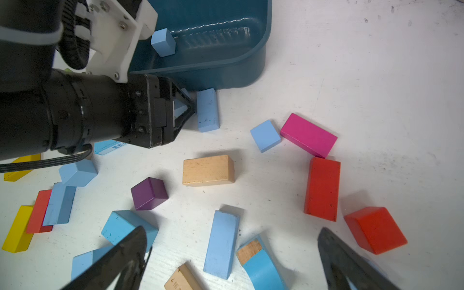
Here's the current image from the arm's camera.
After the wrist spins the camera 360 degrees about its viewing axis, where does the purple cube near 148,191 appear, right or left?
left

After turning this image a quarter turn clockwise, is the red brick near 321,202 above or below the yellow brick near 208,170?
below

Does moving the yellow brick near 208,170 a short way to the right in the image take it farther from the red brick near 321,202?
no

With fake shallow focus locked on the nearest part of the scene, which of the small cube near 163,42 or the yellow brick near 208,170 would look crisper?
the yellow brick

